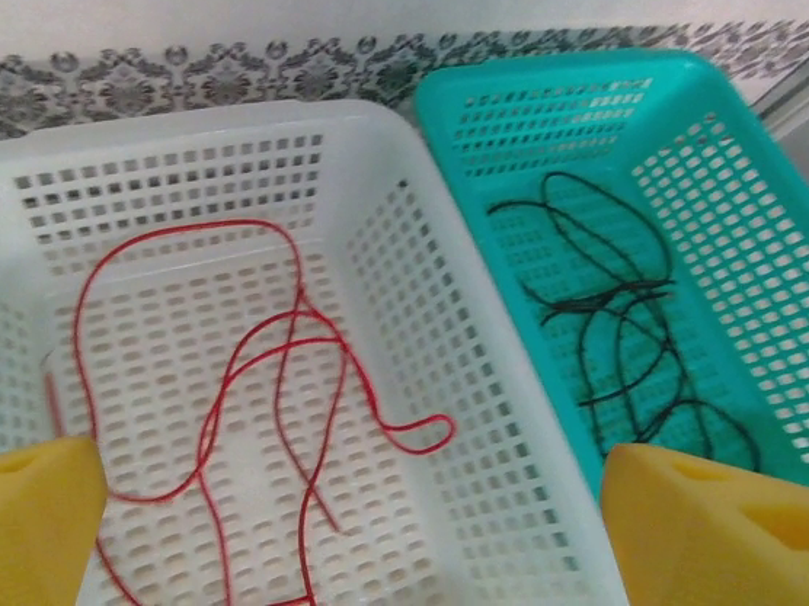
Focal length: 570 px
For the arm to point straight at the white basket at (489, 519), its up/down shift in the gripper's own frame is 18.0 centimetres down.
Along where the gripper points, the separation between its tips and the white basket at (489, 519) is 13.9 centimetres.
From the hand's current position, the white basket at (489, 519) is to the right.
